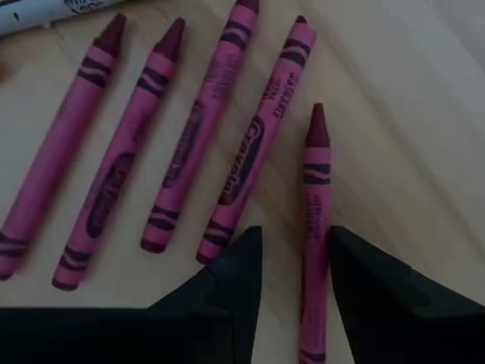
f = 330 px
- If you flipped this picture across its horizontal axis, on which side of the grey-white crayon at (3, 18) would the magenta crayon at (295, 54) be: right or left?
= right
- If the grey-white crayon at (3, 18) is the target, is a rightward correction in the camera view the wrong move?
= yes
